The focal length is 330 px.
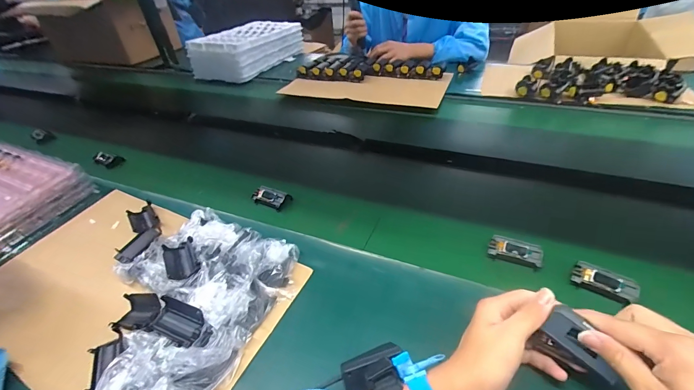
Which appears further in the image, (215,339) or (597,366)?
(215,339)

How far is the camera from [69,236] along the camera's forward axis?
0.636 meters

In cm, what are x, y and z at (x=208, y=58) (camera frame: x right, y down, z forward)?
(-50.5, -49.7, 118.9)

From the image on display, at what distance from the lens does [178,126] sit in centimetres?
137.2

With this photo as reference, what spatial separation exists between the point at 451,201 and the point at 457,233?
625mm

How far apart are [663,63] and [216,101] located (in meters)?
1.460

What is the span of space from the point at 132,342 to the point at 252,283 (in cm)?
16.2

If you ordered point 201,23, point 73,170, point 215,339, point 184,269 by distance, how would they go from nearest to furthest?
1. point 215,339
2. point 184,269
3. point 73,170
4. point 201,23

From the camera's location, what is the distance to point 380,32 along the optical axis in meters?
1.344

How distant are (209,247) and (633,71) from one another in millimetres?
1131

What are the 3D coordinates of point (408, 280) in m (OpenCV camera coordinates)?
(0.087, 0.120, 0.458)

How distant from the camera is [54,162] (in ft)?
2.360

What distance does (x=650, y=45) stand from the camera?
1111mm

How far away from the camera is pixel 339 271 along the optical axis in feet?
1.583

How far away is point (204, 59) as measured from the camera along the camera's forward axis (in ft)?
3.901

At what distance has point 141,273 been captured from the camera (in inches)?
20.15

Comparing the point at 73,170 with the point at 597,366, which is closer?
the point at 597,366

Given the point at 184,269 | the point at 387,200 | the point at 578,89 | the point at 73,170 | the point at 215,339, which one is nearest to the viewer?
the point at 215,339

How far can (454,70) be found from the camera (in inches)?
42.29

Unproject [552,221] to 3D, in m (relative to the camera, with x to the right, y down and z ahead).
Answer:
(0.681, 0.087, 1.077)

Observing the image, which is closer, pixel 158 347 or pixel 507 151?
pixel 158 347

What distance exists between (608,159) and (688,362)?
0.915 meters

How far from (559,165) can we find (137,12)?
1.856 m
